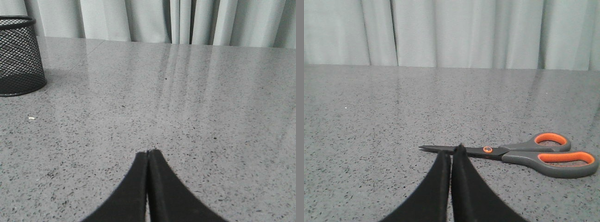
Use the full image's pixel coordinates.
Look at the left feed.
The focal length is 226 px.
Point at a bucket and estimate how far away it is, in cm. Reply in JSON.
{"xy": [18, 55], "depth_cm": 30.8}
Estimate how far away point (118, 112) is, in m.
0.295
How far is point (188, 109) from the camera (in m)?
0.305
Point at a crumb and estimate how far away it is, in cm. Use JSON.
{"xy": [31, 118], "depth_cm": 27.8}
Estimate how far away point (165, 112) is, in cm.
29.8
